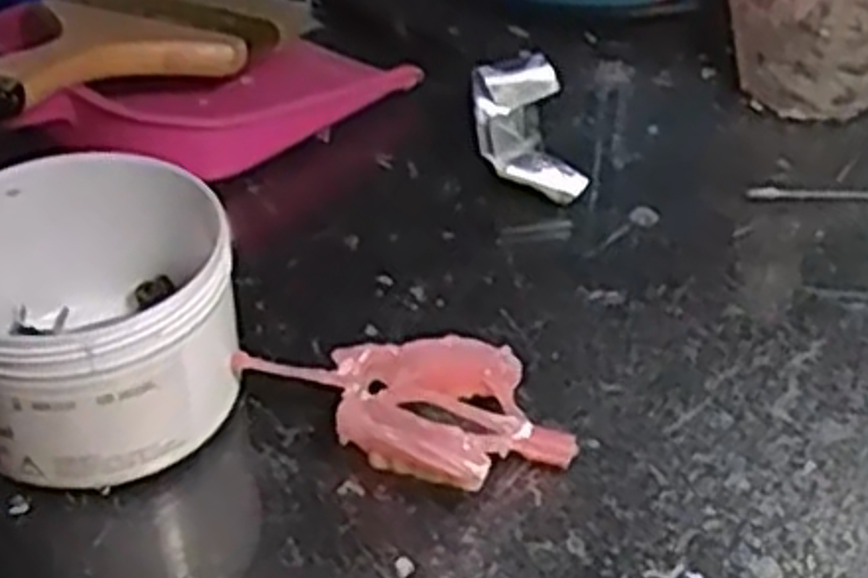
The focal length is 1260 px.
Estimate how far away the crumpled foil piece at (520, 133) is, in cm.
48.6
